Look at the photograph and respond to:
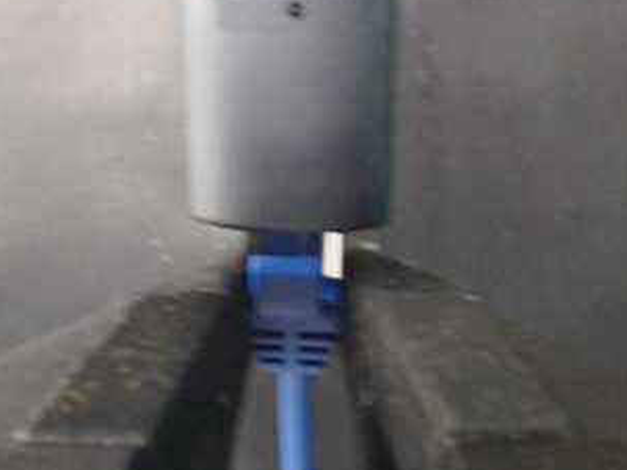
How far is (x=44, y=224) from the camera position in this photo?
9.16 inches

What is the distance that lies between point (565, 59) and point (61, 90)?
8.9 centimetres

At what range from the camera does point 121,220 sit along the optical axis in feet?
0.76

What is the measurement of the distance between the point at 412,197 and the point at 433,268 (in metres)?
0.01

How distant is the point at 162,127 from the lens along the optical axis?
0.23 metres

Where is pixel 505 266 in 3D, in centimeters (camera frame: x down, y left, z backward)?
(0.5, -3.2, -22.5)

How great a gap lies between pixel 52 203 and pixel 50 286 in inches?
0.58

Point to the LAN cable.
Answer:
(294,297)

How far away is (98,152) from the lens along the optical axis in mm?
235

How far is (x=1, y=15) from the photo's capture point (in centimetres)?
24.3

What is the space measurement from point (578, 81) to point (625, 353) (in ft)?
0.15

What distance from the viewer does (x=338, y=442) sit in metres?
0.22

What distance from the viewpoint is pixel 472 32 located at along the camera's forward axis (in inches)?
9.27

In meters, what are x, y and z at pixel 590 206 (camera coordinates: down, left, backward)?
(-0.005, -0.046, -0.226)

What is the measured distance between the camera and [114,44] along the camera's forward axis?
24.0cm
